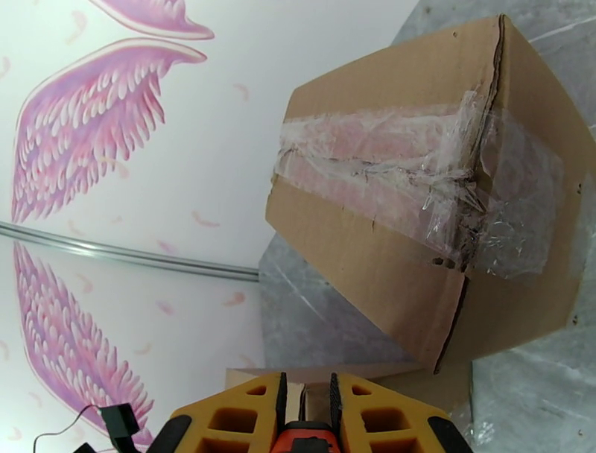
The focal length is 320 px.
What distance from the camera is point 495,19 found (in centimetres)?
7.6

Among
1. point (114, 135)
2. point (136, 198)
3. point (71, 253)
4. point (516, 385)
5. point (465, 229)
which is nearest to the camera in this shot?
point (465, 229)

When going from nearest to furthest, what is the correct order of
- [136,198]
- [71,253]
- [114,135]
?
[114,135] < [136,198] < [71,253]

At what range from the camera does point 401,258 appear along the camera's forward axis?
0.373 feet

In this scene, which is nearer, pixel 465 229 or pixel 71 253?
pixel 465 229

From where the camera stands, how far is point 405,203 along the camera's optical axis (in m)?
0.115

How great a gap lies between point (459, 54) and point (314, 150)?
0.414 ft

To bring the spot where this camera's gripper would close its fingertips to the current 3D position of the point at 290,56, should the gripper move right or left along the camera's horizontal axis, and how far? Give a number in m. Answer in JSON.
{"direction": "left", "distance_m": 0.027}

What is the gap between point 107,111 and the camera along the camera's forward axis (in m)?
0.460

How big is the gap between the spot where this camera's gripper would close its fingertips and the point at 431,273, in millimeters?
52

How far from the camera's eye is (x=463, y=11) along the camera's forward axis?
27.9cm

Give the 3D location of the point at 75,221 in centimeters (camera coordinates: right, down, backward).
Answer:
(-62.1, -1.6, -66.6)

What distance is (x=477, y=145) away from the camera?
85 millimetres

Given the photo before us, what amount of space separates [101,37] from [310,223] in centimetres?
47.9

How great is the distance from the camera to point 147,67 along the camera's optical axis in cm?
41.4

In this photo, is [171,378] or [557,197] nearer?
[557,197]

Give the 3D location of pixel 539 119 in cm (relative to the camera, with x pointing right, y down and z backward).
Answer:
(8.8, -4.1, -8.7)

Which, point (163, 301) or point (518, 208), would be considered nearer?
point (518, 208)

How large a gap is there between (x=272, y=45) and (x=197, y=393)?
756mm

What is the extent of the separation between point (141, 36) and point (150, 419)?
788 millimetres

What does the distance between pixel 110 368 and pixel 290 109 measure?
72.8 cm

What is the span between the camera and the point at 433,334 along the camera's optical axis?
93 millimetres

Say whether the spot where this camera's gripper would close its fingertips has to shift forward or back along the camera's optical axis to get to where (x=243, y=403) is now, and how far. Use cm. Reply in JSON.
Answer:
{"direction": "back", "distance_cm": 2.1}

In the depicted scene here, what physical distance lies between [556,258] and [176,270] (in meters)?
0.874

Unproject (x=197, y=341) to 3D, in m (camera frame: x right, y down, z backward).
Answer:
(-0.281, 0.294, -0.740)

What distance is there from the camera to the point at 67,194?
591 millimetres

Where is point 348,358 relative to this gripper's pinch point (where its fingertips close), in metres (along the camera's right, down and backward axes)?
(0.055, 0.132, -0.320)
